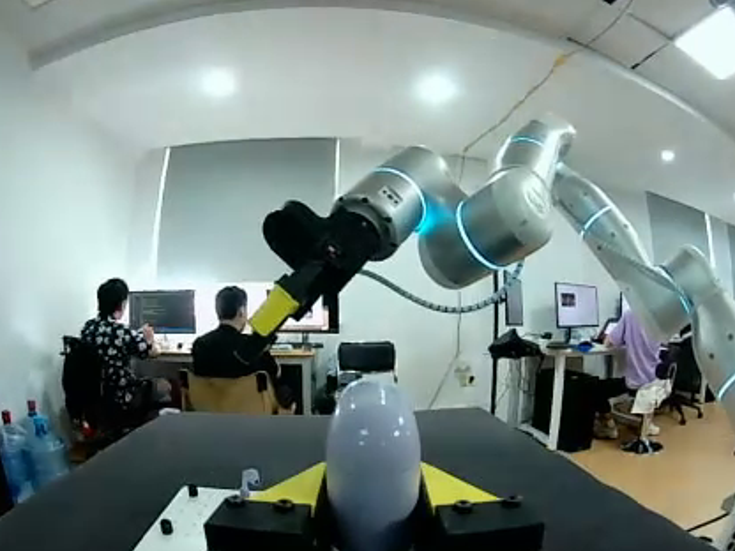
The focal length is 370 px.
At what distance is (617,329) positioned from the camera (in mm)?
2214

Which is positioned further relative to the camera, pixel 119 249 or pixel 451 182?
pixel 119 249

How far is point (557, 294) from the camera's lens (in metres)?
2.520

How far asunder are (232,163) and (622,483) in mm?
3640

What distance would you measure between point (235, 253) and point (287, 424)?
8.262 feet

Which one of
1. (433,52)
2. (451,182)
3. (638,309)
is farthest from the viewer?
(433,52)

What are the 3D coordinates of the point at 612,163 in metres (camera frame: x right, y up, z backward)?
(2.351, 1.182, -2.955)

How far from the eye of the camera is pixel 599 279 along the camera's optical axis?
10.104ft

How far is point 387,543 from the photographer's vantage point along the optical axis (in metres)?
0.080

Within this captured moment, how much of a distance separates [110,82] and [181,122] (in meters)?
0.796

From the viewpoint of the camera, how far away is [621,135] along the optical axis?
2433mm

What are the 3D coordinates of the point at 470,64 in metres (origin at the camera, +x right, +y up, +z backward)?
(0.625, 1.338, -1.996)

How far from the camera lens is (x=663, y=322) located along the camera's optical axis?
1.613ft

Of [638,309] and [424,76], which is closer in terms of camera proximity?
[638,309]

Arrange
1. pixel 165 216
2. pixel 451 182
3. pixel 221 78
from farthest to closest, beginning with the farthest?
pixel 165 216
pixel 221 78
pixel 451 182

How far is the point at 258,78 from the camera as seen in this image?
2160 millimetres

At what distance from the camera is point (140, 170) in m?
2.953

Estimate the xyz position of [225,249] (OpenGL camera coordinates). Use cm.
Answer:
(-116.8, 23.4, -292.2)

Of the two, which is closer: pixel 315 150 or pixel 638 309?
pixel 638 309

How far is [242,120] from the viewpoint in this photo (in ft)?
8.815

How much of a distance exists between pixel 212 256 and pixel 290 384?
1.347 meters

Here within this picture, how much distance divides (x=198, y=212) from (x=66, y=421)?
1.977m

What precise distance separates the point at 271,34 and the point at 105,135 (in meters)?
1.703
